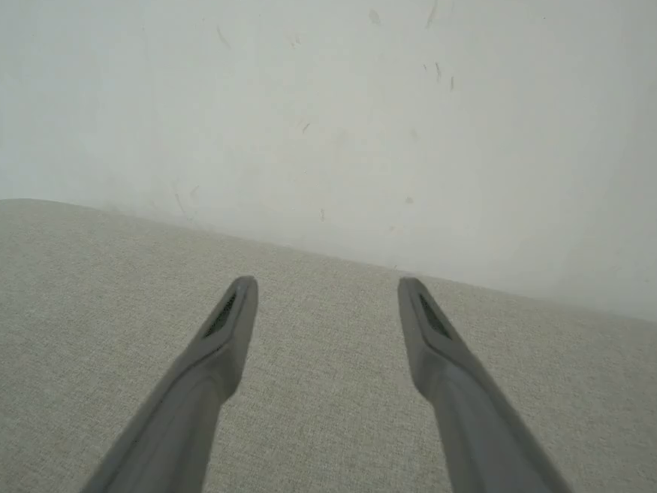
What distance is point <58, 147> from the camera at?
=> Measured from the camera, point <58, 147> is 67.9 cm away.
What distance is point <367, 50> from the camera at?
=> Measured from the camera, point <367, 50> is 43.6 cm away.
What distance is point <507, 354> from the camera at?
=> Measured from the camera, point <507, 354> is 31.4 cm away.
